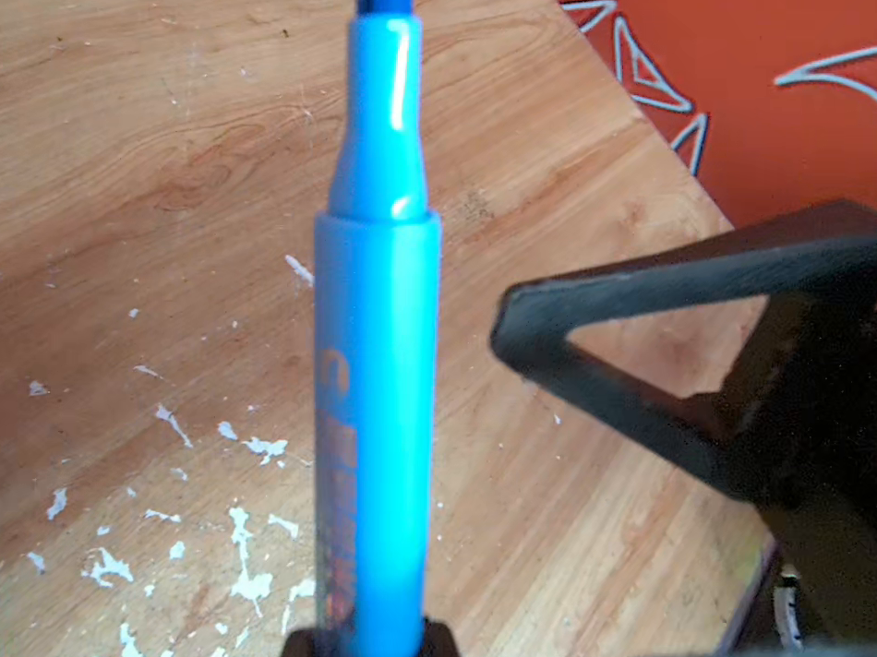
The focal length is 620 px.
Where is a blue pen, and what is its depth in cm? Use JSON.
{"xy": [376, 225], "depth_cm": 6.6}
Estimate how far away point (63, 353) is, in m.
0.264
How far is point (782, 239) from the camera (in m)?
0.133
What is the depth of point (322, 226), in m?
0.070
